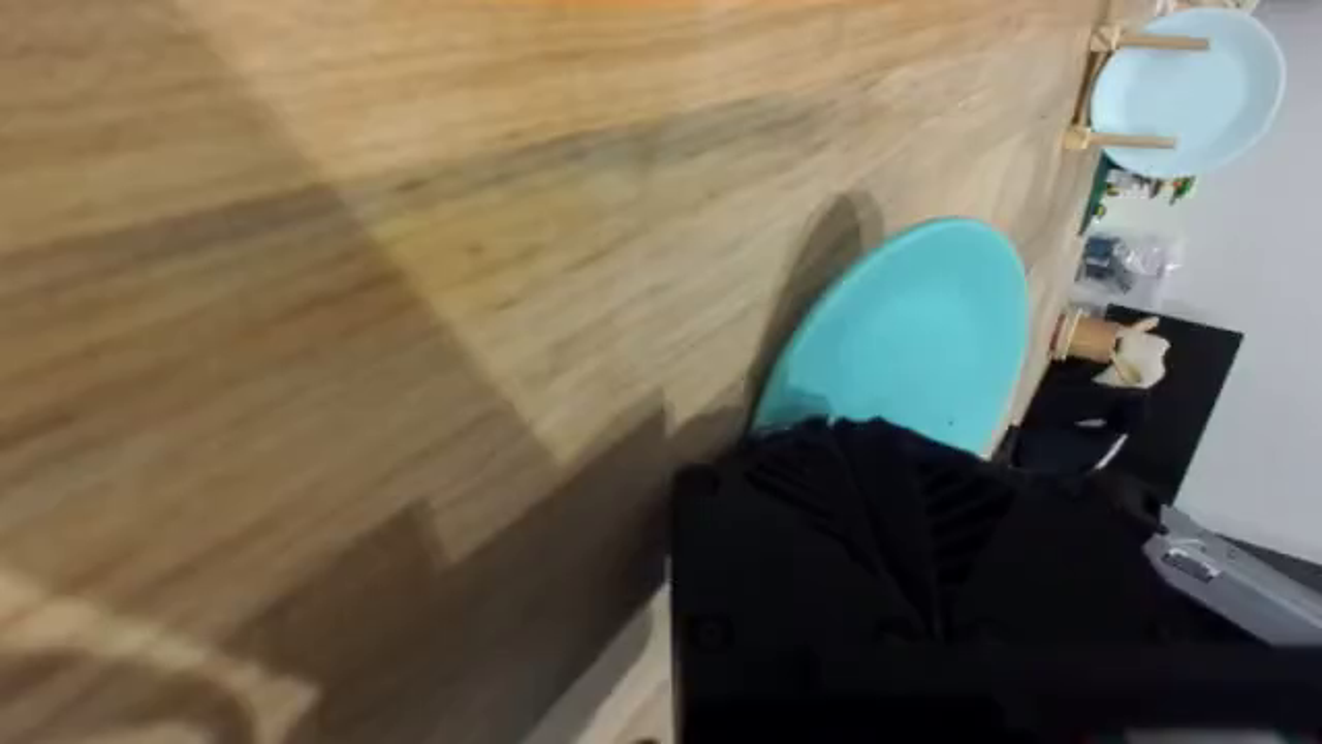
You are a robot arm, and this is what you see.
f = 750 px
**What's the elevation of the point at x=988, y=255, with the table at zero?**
~4.0 centimeters

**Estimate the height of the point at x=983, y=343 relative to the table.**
~4.2 centimeters

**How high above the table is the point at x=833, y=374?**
~1.9 centimeters

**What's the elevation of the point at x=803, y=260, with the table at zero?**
~0.0 centimeters

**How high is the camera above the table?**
~7.2 centimeters

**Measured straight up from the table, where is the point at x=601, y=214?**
~0.0 centimeters

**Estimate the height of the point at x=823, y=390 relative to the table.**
~1.8 centimeters

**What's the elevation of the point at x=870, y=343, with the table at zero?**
~2.3 centimeters

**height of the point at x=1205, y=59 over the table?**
~7.2 centimeters

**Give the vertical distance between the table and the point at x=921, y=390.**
~3.2 centimeters

